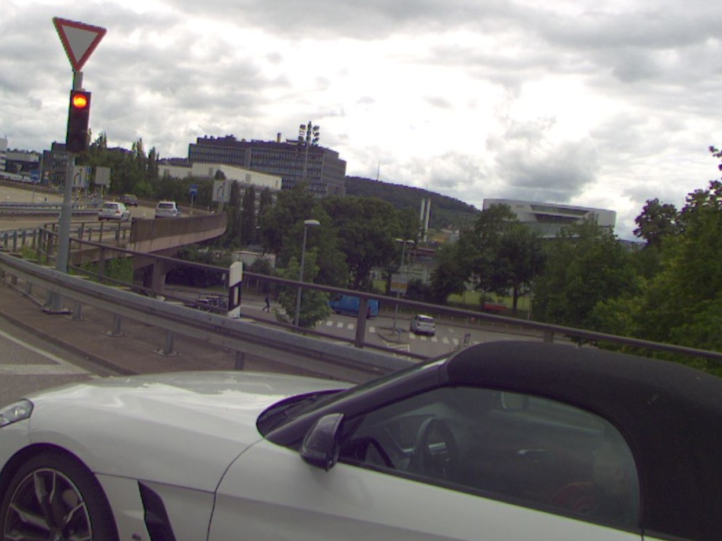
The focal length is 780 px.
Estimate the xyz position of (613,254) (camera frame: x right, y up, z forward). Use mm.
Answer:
(16697, 1088, 53824)

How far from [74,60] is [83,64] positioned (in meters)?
0.16

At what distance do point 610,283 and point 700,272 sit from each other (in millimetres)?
31780

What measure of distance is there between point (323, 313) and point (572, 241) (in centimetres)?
2961

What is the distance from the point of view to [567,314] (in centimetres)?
5379

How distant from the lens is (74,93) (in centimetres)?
1108

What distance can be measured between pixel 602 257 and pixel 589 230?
352 inches

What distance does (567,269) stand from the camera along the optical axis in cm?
5600

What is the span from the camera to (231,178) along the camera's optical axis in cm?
5959

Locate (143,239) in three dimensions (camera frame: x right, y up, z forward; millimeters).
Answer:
(-10284, 1414, 35576)

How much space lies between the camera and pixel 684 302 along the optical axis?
82.9ft

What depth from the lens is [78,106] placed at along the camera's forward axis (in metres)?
11.0

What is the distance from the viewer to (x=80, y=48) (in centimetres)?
1142

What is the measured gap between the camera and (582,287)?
176ft

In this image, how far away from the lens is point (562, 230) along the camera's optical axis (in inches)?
2486

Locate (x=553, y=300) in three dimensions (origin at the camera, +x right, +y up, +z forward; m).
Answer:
(14.97, -2.22, 63.10)
